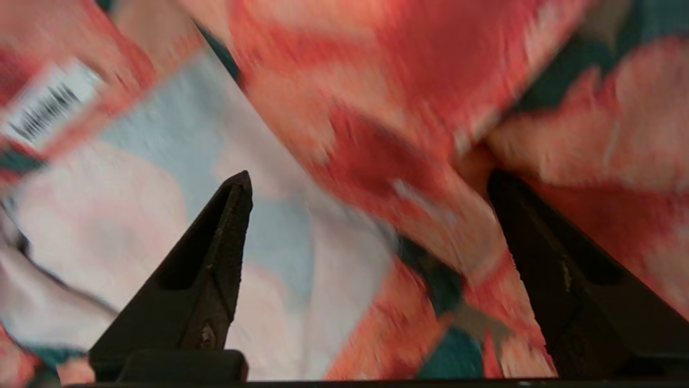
- Can you tell how much farther the camera is from the neck label @ (45, 110) than from pixel (418, 23)? In centimeters, please. Tell me briefly.
- 6.6 centimeters farther.
- Which object lies further away from the lens, pixel (55, 37) or pixel (444, 18)? Tell me briefly.
- Pixel (55, 37) sits farther back.
- What's the depth to pixel (359, 209)? In centimeters, please. Tell me briefly.
- The depth is 12.2 centimeters.
- camera distance: pixel (420, 154) less than pixel (199, 47)? (Y/N)
- Y
- How far from the camera would you say pixel (486, 148) is? In centimeters, please. Tell me briefly.
- Roughly 10.0 centimeters from the viewpoint.
- Measure the neck label @ (45, 110) to pixel (486, 148), straight line. In centimeters, please. Tell me briefly.
- Roughly 18.2 centimeters in a straight line.
